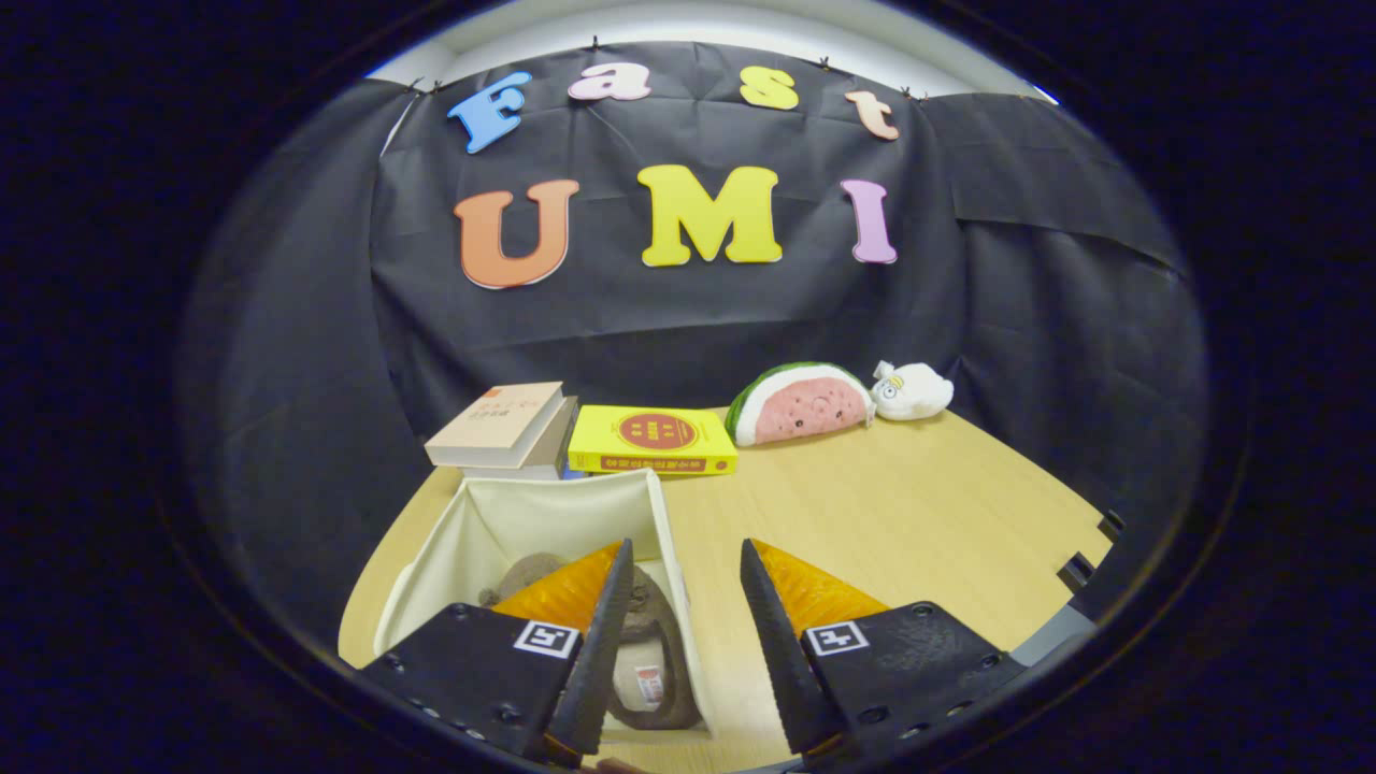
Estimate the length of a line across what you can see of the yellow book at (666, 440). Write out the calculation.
True size ≈ 26.2 cm
Opposite edges: (571, 438), (732, 443)
Apparent size = √((732 − 571)² + (443 − 438)²) = 161 px
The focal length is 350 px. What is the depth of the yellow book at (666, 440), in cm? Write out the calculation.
Distance = focal length × true size / apparent size = 350 × 26.2 / 161 = 57.0 cm
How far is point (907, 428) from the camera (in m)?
0.687
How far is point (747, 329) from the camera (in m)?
0.879
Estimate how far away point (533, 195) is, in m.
0.673
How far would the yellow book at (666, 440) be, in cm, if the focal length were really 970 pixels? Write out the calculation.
Distance = focal length × true size / apparent size = 970 × 26.2 / 161 = 157.9 cm
